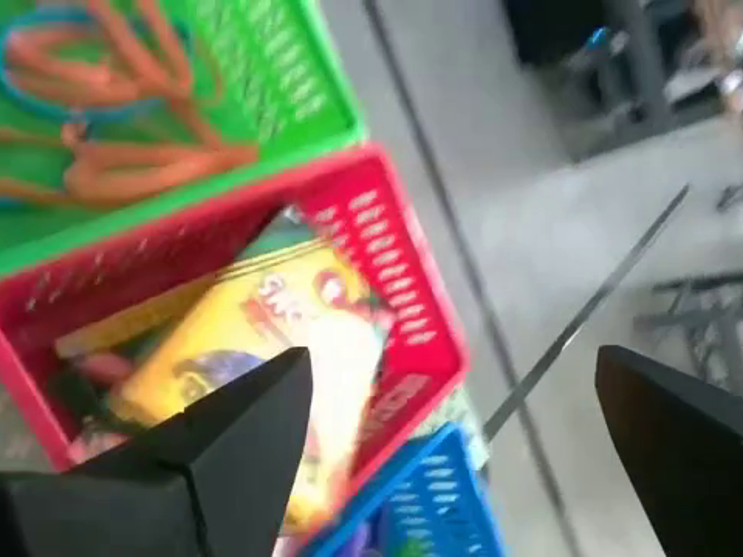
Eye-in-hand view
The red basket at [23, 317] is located 0.144 meters from the end effector's fingertips.
